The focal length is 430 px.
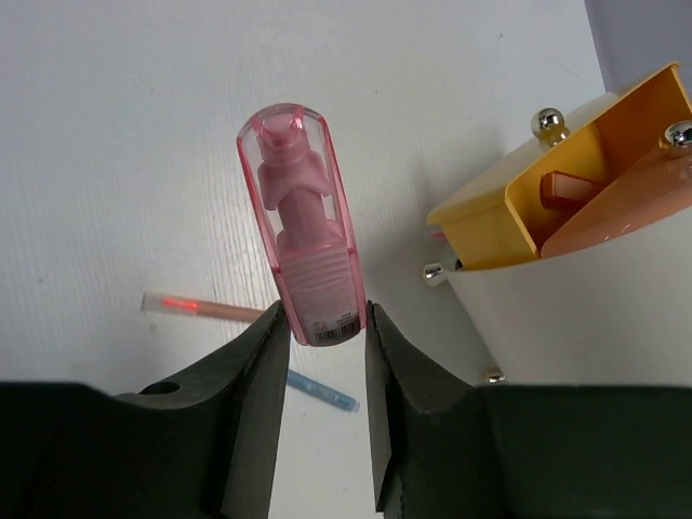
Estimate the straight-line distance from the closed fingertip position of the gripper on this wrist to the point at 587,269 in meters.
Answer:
0.16

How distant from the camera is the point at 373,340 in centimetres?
11.6

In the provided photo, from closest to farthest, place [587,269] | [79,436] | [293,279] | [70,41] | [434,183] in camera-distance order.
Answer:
[79,436] → [293,279] → [587,269] → [70,41] → [434,183]

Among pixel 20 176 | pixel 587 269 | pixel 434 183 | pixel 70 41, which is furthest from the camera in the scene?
pixel 434 183

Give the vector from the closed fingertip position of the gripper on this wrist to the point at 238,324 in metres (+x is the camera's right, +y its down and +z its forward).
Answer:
(-0.080, 0.031, 0.191)

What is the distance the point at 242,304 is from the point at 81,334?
0.379 ft

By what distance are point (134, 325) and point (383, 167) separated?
0.852 ft

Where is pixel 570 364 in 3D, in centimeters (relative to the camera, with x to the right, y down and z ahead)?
(14.0, 6.2, 26.2)

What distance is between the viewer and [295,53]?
1.289 ft

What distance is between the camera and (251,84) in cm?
37.2

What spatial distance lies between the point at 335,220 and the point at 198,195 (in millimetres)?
252

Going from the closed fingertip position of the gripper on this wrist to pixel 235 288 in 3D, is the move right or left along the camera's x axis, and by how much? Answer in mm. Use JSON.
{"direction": "left", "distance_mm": 84}

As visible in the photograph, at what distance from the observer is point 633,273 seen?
219mm

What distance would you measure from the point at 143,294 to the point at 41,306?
6.5cm

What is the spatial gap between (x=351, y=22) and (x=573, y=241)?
0.32 meters

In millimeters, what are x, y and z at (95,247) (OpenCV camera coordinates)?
(-185, -14, 309)

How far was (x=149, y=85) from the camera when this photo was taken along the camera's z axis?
0.34 meters

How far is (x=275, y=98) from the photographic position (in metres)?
0.38

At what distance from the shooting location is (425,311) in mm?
411

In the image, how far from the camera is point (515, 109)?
1.616 feet

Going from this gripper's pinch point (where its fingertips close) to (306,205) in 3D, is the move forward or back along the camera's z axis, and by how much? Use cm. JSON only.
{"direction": "back", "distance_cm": 3.1}

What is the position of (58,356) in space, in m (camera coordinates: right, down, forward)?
(-0.200, 0.063, 0.292)

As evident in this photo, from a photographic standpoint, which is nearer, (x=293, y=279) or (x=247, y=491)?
(x=247, y=491)

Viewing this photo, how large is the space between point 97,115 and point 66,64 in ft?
0.14

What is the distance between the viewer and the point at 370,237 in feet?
1.31

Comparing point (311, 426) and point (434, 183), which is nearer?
point (311, 426)

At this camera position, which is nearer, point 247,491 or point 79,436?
point 79,436
